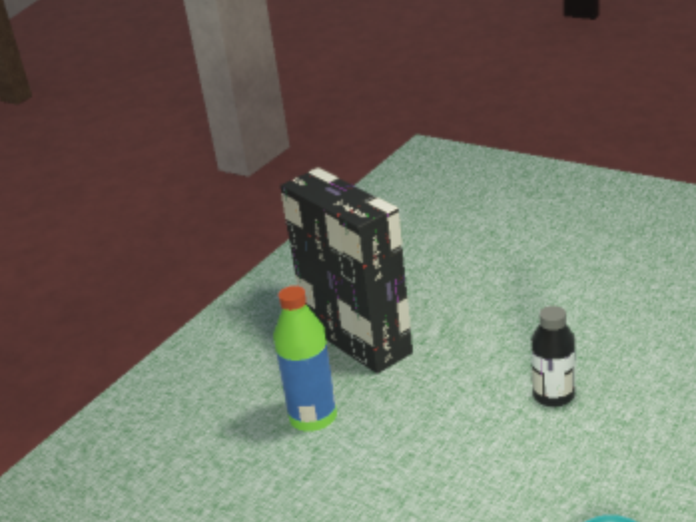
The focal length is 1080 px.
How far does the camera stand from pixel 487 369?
1353 mm

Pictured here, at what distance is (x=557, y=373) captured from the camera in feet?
4.102

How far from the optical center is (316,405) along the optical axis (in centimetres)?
127.3

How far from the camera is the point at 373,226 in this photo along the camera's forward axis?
1271 millimetres

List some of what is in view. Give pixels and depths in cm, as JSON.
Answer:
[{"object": "box", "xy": [349, 265], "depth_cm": 130.9}, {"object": "bottle", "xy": [304, 363], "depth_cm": 123.9}]

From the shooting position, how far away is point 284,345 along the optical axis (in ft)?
4.039

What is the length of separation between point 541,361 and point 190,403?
17.44 inches

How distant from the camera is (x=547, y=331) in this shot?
123.5cm

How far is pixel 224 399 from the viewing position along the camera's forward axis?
136.4 centimetres

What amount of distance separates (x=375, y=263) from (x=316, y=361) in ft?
0.466

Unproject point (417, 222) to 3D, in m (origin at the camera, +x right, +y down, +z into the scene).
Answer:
(0.108, -0.060, 1.684)

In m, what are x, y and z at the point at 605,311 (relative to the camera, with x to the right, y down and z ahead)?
(0.342, 0.067, 1.428)

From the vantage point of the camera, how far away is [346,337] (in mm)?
1396

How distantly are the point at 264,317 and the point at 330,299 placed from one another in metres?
0.156
